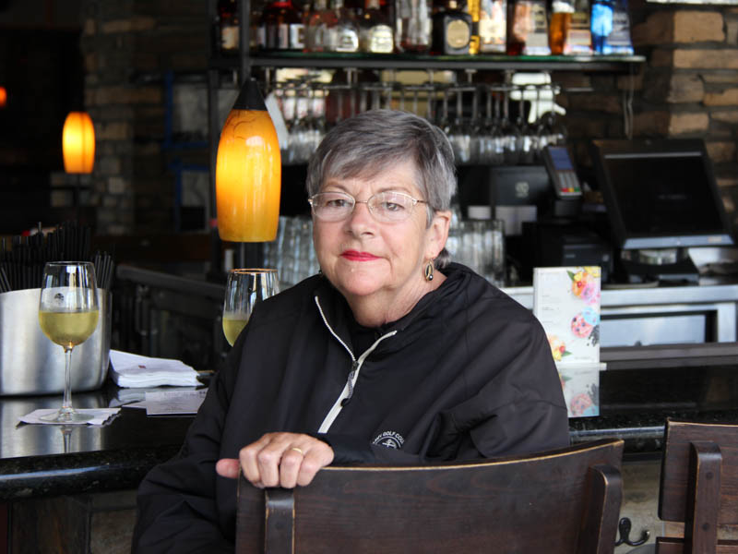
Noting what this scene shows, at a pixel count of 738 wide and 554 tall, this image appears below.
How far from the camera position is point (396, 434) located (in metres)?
1.46

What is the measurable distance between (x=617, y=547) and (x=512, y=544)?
3.99 ft

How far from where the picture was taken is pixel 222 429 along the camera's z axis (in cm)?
157

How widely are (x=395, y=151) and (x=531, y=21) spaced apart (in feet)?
8.91

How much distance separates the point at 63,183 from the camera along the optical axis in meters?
9.07

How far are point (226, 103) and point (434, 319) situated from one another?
6.15 m

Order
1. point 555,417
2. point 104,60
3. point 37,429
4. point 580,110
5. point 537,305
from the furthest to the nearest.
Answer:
point 104,60 → point 580,110 → point 537,305 → point 37,429 → point 555,417

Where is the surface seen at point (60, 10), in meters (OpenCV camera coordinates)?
(-3.41, -2.94, 11.33)

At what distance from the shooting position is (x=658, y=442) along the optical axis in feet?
5.99

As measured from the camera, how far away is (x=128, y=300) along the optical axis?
16.6ft

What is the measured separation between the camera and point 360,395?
151 cm

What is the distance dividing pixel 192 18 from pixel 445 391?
6637 mm

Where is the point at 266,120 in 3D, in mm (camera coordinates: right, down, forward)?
(-230, -349, 2291)

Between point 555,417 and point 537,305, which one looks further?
point 537,305

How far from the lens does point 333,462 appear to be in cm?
113

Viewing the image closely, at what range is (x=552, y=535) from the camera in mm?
1073

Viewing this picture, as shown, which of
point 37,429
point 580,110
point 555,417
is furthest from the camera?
point 580,110

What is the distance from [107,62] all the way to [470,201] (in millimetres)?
4653

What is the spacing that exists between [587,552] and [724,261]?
351cm

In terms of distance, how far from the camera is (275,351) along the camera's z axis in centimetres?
160

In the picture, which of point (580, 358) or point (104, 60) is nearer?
point (580, 358)

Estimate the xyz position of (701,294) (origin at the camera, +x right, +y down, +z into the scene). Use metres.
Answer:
(1.20, 0.06, 3.72)

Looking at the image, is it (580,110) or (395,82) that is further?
(580,110)
